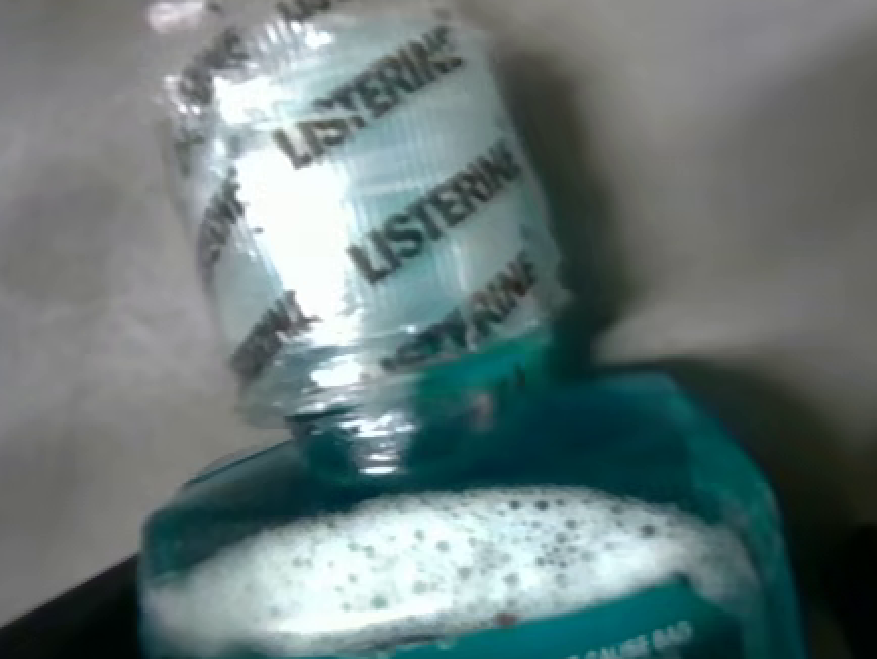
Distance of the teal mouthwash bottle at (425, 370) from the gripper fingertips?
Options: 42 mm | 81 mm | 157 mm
42 mm
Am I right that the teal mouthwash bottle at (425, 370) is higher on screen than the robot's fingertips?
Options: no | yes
yes
